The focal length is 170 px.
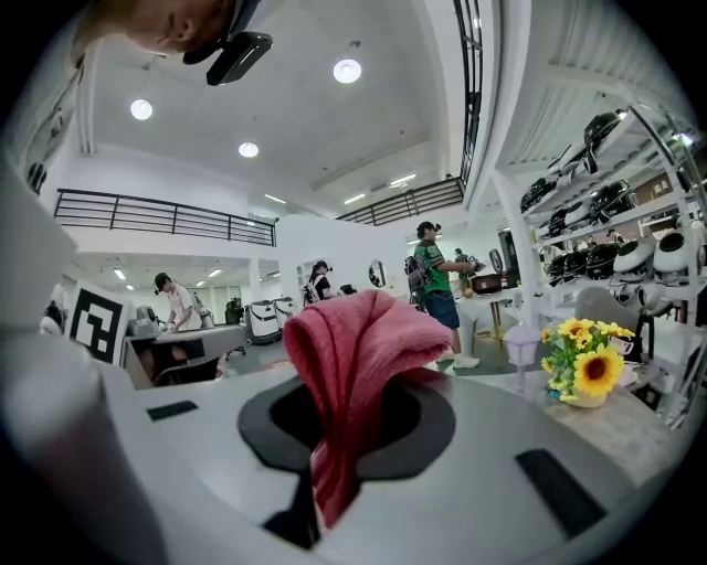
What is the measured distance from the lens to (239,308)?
3.086 m

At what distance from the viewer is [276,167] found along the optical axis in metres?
4.317

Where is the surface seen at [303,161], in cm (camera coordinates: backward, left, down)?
(-445.1, 155.6, -356.0)

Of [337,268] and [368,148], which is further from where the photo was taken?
[368,148]

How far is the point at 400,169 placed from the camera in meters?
5.054

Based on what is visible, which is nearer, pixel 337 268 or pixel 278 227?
pixel 337 268

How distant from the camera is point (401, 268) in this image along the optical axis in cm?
331.9

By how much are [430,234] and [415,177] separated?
465.1 cm

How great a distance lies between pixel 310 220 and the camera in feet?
13.151

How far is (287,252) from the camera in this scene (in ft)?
13.883

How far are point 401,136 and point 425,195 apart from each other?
6.435 ft

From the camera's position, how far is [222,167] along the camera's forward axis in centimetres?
337.8

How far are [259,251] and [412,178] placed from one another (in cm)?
549.4

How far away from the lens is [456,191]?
12.656ft

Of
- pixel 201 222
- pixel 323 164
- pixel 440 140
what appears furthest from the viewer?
pixel 323 164

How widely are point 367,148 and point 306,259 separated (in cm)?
388.6

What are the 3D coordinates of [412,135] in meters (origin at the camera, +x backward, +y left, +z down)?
(-3.884, -1.754, -4.177)
